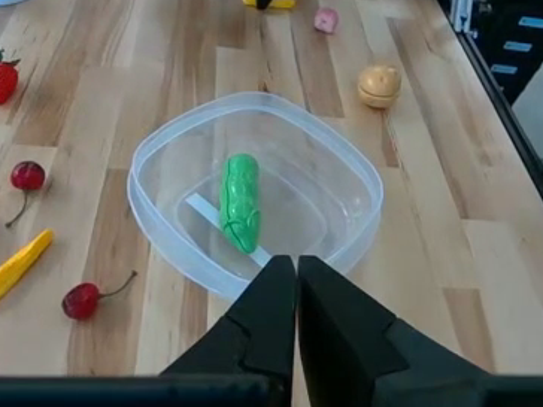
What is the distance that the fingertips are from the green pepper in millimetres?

262 mm

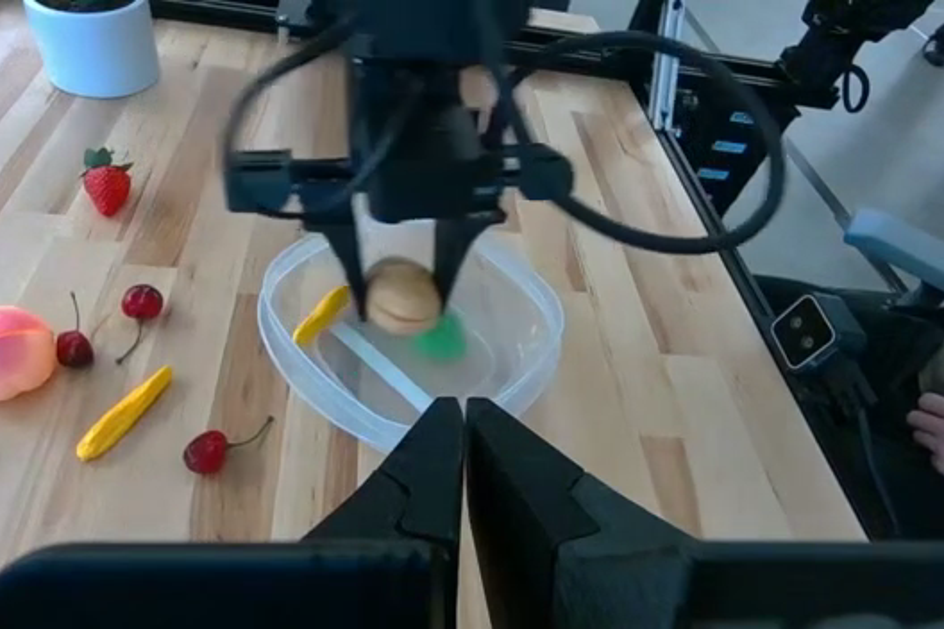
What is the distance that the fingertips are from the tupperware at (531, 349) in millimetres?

308 mm

